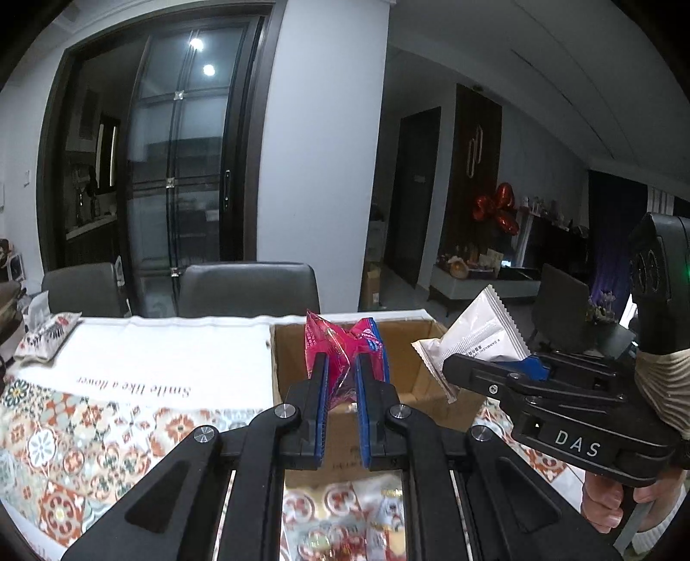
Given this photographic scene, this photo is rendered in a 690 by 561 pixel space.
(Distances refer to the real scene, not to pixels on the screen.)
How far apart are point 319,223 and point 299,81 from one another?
2.556 ft

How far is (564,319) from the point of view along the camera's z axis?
41.92 inches

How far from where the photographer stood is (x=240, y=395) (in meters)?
0.387

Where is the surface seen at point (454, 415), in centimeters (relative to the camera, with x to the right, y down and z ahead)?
(12.1, 13.1, 24.5)

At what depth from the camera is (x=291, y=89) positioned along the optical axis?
1.005 m

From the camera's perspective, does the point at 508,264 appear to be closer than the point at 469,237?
No

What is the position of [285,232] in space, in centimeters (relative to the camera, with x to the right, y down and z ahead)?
(-28.8, -31.3, 131.7)

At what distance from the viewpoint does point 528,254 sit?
2.784 m

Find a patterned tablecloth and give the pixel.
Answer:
(86,432)

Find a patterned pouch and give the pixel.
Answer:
(43,337)

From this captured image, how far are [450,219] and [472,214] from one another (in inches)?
10.65

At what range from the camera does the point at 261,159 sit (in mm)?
1128

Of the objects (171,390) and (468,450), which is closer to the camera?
(468,450)

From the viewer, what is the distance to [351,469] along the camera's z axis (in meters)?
0.250

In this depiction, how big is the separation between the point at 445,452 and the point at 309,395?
0.052 m

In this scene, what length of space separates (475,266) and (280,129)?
6.859 feet

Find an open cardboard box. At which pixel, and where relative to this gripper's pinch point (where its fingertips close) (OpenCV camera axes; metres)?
(427, 384), offset (0.134, 0.108, 0.252)

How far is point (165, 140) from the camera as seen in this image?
1.006 metres

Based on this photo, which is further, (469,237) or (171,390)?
(469,237)

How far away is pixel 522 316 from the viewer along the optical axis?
2.462m
